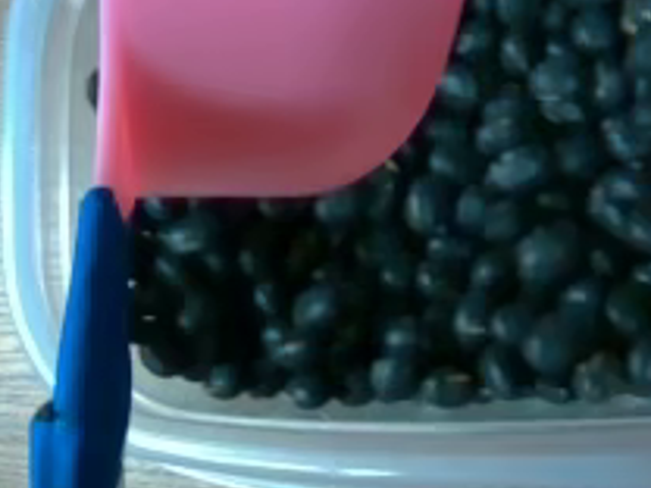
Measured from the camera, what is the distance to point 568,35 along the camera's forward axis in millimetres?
200

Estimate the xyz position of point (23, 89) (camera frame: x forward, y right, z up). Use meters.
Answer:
(0.185, -0.056, 0.029)

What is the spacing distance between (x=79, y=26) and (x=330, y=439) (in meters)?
0.089

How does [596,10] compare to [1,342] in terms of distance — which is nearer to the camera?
[596,10]

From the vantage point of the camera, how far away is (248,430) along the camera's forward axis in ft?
0.535

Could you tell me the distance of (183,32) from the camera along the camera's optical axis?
10.8 cm

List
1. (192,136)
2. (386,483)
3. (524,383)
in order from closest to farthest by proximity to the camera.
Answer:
(192,136), (386,483), (524,383)

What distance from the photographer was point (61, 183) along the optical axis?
184 mm

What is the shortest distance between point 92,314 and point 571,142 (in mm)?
128

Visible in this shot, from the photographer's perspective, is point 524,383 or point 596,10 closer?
point 524,383

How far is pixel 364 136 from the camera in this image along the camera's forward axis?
118 mm

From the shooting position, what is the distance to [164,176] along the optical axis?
11.5cm

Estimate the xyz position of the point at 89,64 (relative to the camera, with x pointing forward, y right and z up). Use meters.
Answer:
(0.189, -0.044, 0.034)

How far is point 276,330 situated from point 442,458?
0.046 metres

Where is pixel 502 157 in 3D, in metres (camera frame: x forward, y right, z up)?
(0.195, 0.030, 0.015)

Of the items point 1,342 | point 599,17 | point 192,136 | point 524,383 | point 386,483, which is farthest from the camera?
point 1,342

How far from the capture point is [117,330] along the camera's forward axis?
0.286 feet

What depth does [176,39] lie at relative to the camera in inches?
4.27

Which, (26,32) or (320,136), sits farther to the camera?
(26,32)

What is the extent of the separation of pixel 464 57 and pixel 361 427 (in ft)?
0.253

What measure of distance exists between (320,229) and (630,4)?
6.3 centimetres

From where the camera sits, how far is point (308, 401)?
7.05 inches
